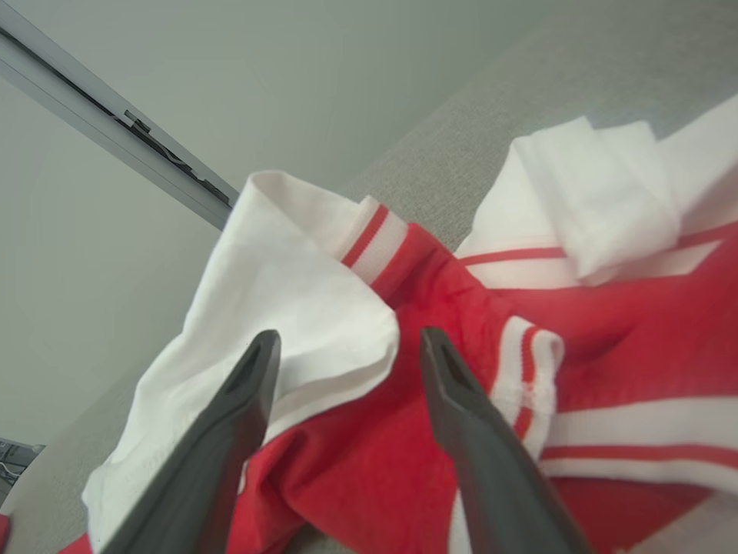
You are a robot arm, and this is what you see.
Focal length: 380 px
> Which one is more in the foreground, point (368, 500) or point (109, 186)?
point (368, 500)
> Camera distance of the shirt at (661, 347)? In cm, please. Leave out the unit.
9.0
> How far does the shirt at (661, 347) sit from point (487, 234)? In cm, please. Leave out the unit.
5.9
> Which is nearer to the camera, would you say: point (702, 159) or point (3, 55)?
point (702, 159)
